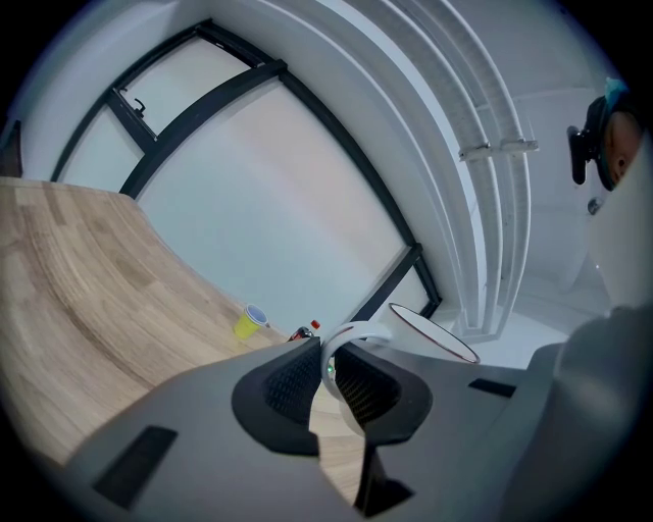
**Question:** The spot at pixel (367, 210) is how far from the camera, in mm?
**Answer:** 1025 mm

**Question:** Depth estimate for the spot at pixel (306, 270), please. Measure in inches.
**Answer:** 37.8 in

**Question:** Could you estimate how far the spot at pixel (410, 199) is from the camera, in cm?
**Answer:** 91.7 cm

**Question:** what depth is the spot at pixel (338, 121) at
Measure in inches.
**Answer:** 30.4 in

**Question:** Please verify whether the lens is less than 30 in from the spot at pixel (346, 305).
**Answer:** no

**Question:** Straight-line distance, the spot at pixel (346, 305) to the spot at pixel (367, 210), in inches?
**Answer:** 27.9 in

